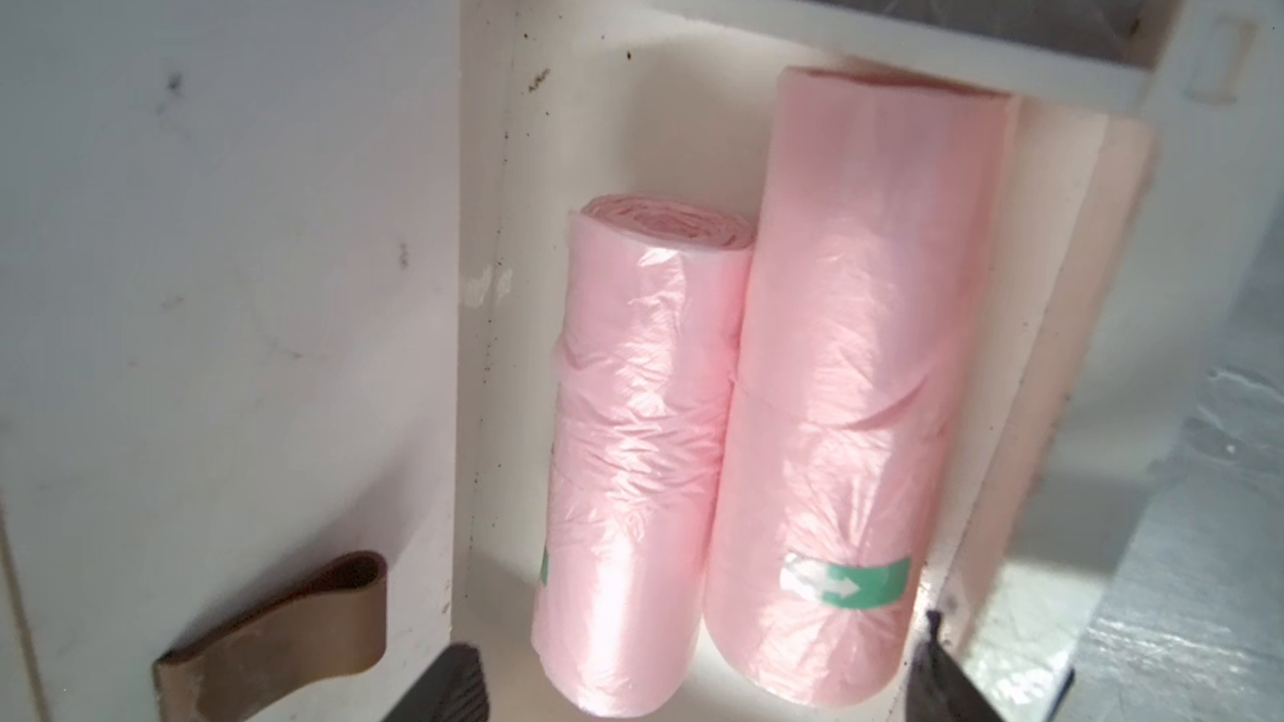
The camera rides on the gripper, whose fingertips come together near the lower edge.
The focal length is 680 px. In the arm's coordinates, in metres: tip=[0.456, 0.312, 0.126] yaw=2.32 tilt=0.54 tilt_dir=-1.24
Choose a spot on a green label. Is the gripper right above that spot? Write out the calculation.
Green label: at (844, 583)
Where the gripper would land: (820, 494)
Offset right in the image ~ 0.005 m
Offset up in the image ~ -0.020 m
Image right, in the arm's axes = (cos(yaw), sin(yaw)) = (cos(2.32), sin(2.32)) = (-0.681, 0.732)
Image up, in the arm's axes = (-sin(yaw), cos(yaw)) = (-0.732, -0.681)
Move = offset right * image right + offset up * image up = 0.005 * (-0.681, 0.732) + (-0.020) * (-0.732, -0.681) = (0.011, 0.017) m
Target = tip + move = (0.456, 0.312) + (0.011, 0.017) = (0.467, 0.329) m
Length of the move = sqrt(0.011**2 + 0.017**2) = 0.02025 m
Lined up (within 0.02 m)? 0.02025 >= 0.02, so no
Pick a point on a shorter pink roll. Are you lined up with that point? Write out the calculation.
Shorter pink roll: at (641, 436)
Where the gripper would land: (820, 494)
Offset right in the image ~ -0.045 m
Offset up in the image ~ 0.002 m
Image right, in the arm's axes = (cos(yaw), sin(yaw)) = (cos(2.32), sin(2.32)) = (-0.681, 0.732)
Image up, in the arm's axes = (-sin(yaw), cos(yaw)) = (-0.732, -0.681)
Move = offset right * image right + offset up * image up = -0.045 * (-0.681, 0.732) + 0.002 * (-0.732, -0.681) = (0.029, -0.034) m
Target = tip + move = (0.456, 0.312) + (0.029, -0.034) = (0.485, 0.278) m
Length of the move = sqrt(0.029**2 + (-0.034)**2) = 0.045 m
Lined up (within 0.02 m)? 0.045 >= 0.02, so no
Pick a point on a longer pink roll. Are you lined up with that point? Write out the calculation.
Longer pink roll: at (854, 350)
Where the gripper would land: (820, 494)
Offset right in the image ~ 0.005 m
Offset up in the image ~ 0.031 m
Image right, in the arm's axes = (cos(yaw), sin(yaw)) = (cos(2.32), sin(2.32)) = (-0.681, 0.732)
Image up, in the arm's axes = (-sin(yaw), cos(yaw)) = (-0.732, -0.681)
Move = offset right * image right + offset up * image up = 0.005 * (-0.681, 0.732) + 0.031 * (-0.732, -0.681) = (-0.026, -0.017) m
Target = tip + move = (0.456, 0.312) + (-0.026, -0.017) = (0.430, 0.295) m
Length of the move = sqrt((-0.026)**2 + (-0.017)**2) = 0.031 m
Lined up (within 0.02 m)? 0.031 >= 0.02, so no
